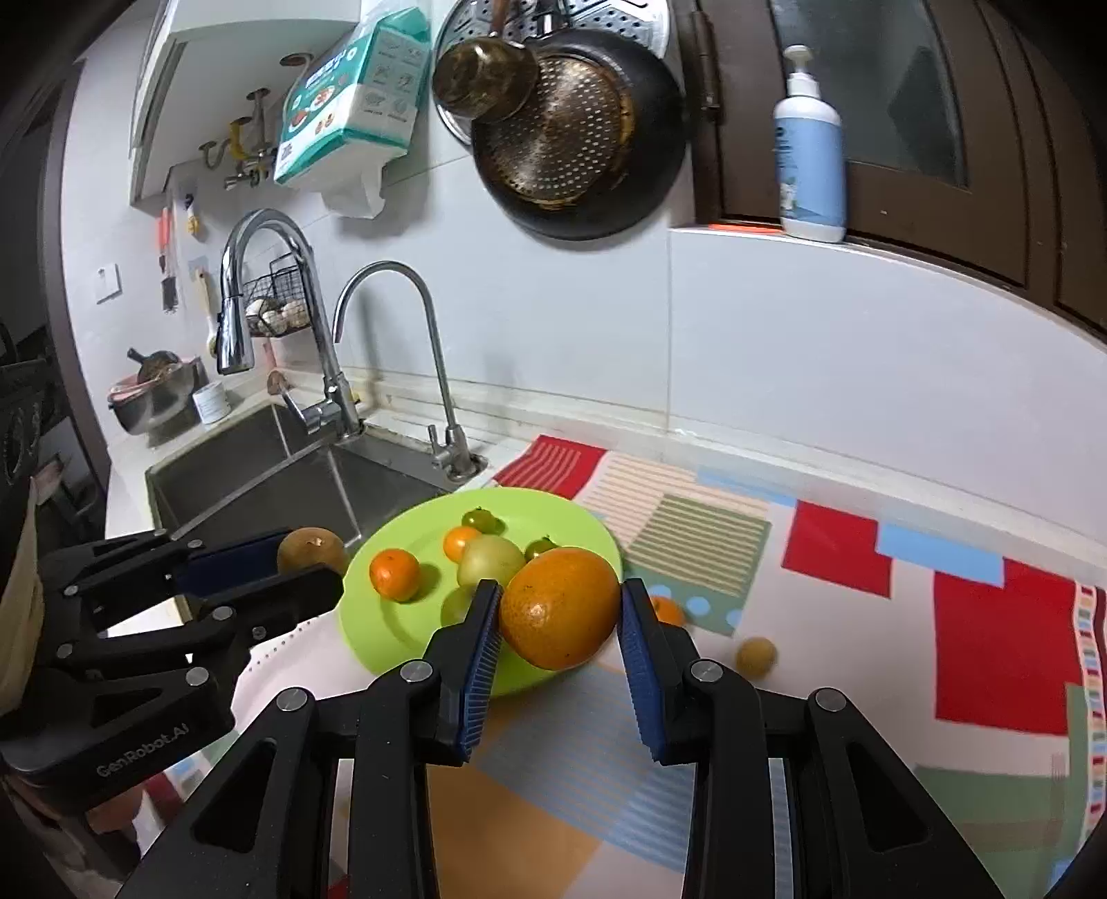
1. If image x increased to the left instead, would the x of the small yellow-brown round fruit at (x=305, y=548) minus the x of the orange at (x=559, y=610) be negative or positive?
A) negative
B) positive
B) positive
2. Would sliding the orange at (x=559, y=610) a little rightward in the image bring it nearer to the small yellow-brown round fruit at (x=305, y=548)?
A) no
B) yes
A) no
